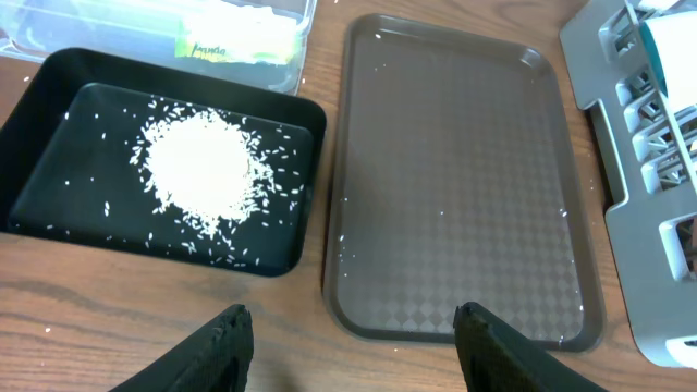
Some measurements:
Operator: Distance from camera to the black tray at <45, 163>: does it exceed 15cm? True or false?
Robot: true
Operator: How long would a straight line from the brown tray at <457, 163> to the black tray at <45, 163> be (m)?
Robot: 0.426m
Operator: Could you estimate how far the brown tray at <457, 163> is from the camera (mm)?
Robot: 420mm
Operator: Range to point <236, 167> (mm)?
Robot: 365mm
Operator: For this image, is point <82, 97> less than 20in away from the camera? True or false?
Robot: true
